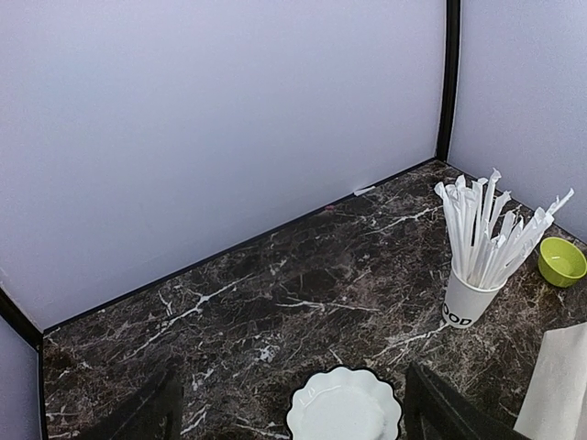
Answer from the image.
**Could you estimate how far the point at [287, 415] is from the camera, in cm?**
Estimated at 32.1 centimeters.

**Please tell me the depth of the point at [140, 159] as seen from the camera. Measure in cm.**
Close to 47.8 centimeters.

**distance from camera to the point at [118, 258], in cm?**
Estimated at 53.7 centimeters.

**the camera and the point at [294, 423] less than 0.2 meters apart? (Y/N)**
N.

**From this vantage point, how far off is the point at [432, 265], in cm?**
I'd say 54.1 centimeters.

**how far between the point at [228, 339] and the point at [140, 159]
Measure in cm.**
About 32.7 centimeters apart.

